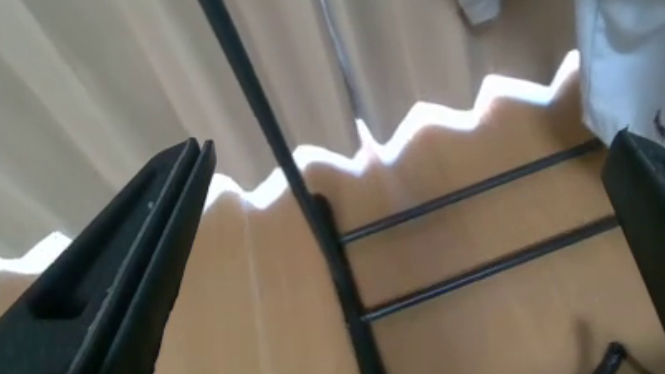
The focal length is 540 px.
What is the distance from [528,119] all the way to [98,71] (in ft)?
2.388

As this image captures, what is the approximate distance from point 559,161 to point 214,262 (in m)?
0.632

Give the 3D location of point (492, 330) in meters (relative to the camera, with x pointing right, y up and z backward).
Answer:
(0.238, -0.213, -0.791)

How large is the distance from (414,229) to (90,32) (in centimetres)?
56.5

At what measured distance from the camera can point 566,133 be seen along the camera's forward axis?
37.39 inches

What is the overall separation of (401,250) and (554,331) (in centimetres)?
26.6

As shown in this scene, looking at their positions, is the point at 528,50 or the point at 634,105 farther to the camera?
the point at 528,50

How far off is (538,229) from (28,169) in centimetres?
82.7

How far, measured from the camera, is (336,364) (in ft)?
2.653

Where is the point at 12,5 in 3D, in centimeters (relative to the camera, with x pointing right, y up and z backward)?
(-39.3, 22.3, -67.9)

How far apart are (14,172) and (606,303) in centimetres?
94.6

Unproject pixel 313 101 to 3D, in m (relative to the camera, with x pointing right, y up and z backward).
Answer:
(-0.030, 0.139, -0.879)

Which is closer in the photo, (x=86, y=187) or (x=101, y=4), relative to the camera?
(x=101, y=4)

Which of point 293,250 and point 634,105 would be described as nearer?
point 634,105

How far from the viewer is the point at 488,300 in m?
0.816

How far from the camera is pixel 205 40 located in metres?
0.777

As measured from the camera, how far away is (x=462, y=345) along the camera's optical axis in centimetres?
78.6

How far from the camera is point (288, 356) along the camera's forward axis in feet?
2.741

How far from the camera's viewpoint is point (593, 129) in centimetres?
72.3

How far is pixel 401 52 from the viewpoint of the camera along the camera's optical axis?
0.865 meters

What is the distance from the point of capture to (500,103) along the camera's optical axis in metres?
1.021
